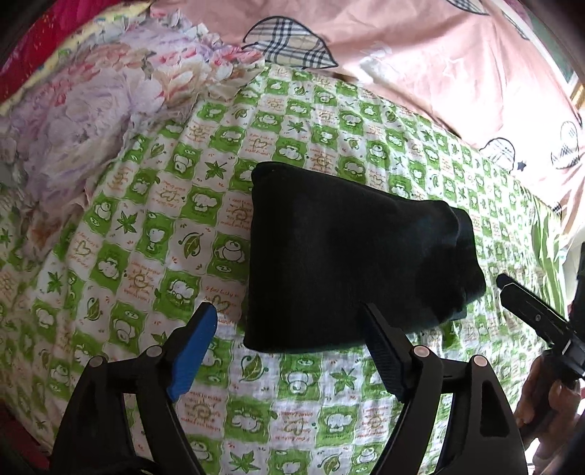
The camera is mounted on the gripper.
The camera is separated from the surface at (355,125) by 0.29m.
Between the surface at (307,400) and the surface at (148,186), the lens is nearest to the surface at (307,400).
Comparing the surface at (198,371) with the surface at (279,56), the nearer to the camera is the surface at (198,371).
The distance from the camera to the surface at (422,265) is 0.19m.
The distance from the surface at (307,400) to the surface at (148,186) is 0.26m.
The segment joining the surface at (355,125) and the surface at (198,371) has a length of 0.36m.
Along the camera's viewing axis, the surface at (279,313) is 0.15m out.
